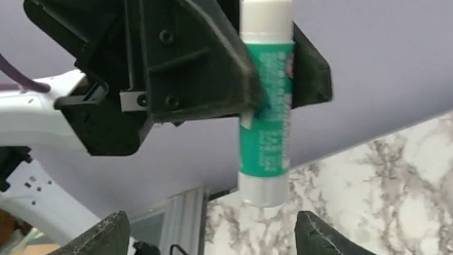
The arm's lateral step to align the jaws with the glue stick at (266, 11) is 19 millimetres to the right.
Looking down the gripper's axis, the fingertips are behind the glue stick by 40 millimetres.
